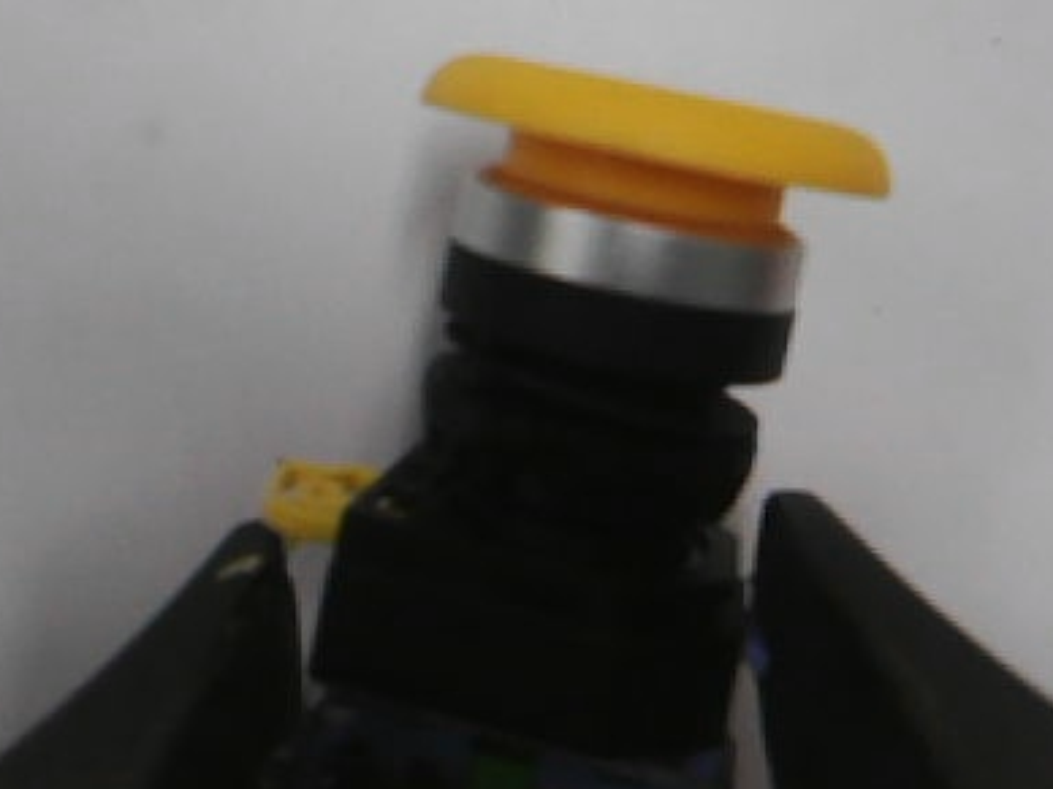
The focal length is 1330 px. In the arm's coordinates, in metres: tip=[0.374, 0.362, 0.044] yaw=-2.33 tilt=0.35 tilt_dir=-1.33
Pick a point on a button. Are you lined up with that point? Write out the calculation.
Button: pixel (606, 361)
Where the gripper would land: (549, 614)
Gap right in the image ≈ 0.002 m
Gap up in the image ≈ 0.024 m
Image right, in the arm's axes = (cos(yaw), sin(yaw)) = (cos(-2.33), sin(-2.33)) = (-0.688, -0.725)
Image up, in the arm's axes = (-sin(yaw), cos(yaw)) = (0.725, -0.688)
Move = gap right · image right + gap up · image up = 0.002 · (-0.688, -0.725) + 0.024 · (0.725, -0.688) = (0.016, -0.018) m
Target = tip + move = (0.374, 0.362) + (0.016, -0.018) = (0.390, 0.344) m
Distance to move = √(0.016² + (-0.018)²) = 0.024 m
Lined up (within 0.02 m)? 0.024 ≥ 0.02, so no
